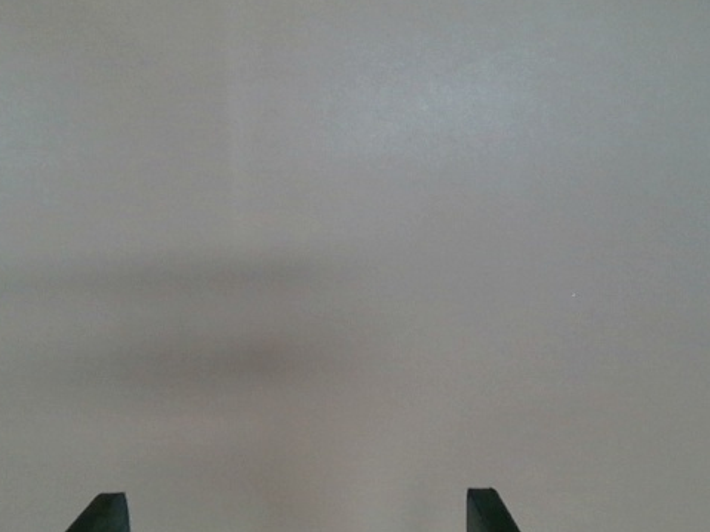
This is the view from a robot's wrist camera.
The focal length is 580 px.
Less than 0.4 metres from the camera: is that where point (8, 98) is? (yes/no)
no
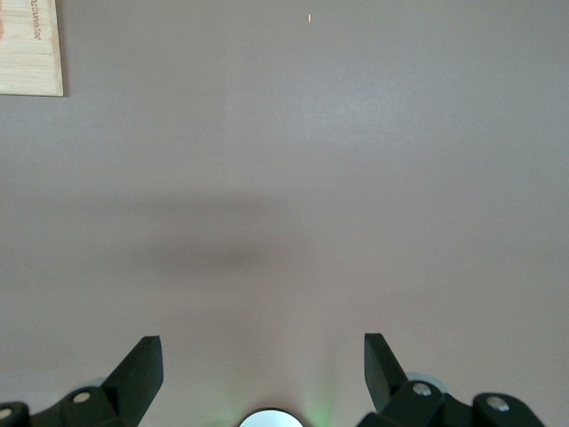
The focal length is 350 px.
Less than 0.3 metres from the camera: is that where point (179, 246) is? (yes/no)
no
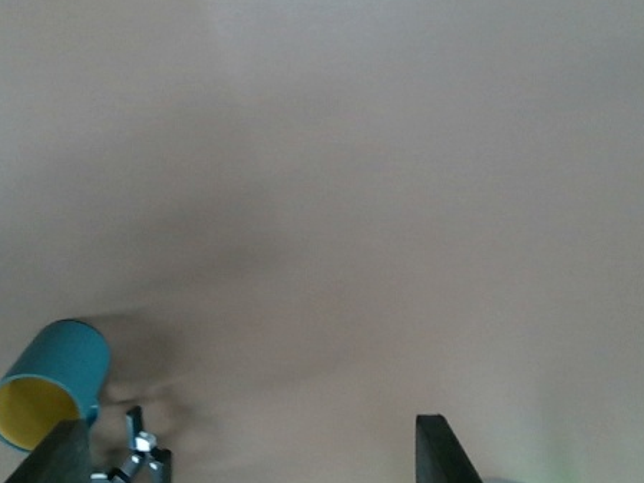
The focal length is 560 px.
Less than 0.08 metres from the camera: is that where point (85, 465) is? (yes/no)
no
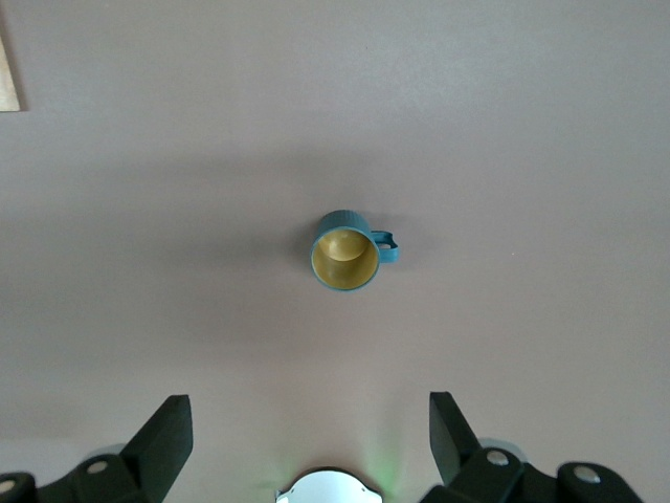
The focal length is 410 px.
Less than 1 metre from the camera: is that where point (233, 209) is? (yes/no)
yes
